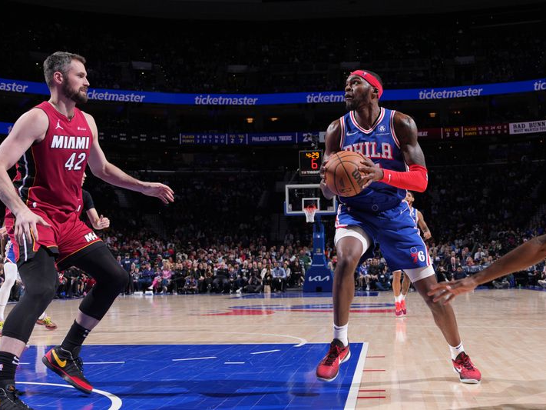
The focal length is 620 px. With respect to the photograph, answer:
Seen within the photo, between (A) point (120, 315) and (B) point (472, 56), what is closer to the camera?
(A) point (120, 315)

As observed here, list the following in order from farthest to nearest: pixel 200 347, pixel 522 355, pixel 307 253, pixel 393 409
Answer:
1. pixel 307 253
2. pixel 200 347
3. pixel 522 355
4. pixel 393 409

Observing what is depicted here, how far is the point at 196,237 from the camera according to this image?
33337mm

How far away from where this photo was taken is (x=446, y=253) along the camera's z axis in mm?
24267

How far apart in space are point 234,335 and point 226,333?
28cm

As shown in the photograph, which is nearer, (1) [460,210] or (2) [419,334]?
(2) [419,334]

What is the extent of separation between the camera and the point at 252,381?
4.80m

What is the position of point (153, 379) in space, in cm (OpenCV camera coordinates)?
(-96, 141, 496)

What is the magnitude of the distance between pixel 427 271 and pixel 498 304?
1027 cm

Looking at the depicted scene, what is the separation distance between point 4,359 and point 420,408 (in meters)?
2.56

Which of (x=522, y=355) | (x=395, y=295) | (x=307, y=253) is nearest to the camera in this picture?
(x=522, y=355)

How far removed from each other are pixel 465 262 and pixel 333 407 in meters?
21.1

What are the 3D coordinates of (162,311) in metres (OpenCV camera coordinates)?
(-2.43, 2.35, 13.52)

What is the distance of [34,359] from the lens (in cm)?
614

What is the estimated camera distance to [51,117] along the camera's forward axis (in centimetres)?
420

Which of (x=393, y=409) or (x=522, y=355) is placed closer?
(x=393, y=409)

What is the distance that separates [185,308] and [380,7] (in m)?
28.3

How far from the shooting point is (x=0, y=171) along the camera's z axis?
3.80m

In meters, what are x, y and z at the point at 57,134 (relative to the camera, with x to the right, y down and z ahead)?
(-1.48, -0.49, 4.22)

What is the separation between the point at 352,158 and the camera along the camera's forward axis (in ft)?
14.8

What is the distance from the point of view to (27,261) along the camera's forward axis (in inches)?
156

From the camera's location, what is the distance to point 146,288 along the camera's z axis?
23993mm

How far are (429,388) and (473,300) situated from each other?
12307 millimetres
